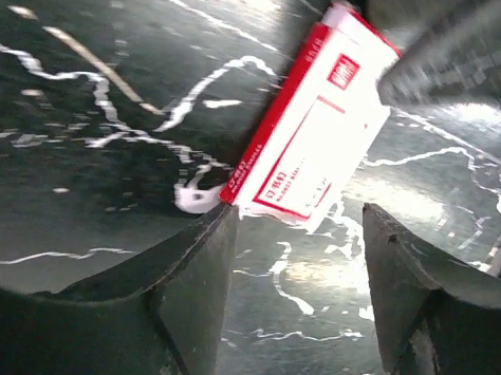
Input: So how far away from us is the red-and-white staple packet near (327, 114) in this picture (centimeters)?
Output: Around 13.9 centimeters
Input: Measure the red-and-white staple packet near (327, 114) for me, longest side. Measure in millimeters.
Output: Around 73 millimeters
